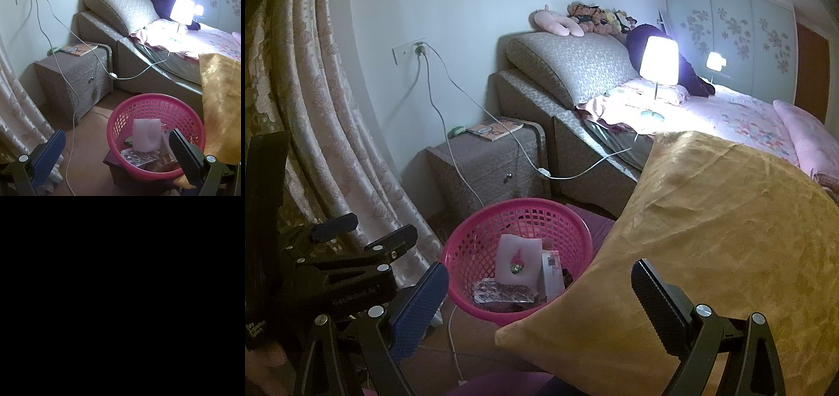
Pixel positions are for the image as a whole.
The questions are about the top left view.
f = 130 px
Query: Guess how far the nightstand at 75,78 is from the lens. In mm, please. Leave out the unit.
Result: 754
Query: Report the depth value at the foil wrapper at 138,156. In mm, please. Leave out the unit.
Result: 298
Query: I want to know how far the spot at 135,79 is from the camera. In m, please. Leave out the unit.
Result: 1.02
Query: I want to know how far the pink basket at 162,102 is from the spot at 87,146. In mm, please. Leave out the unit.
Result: 644
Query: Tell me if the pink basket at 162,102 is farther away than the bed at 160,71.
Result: No
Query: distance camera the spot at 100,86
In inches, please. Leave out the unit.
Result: 39
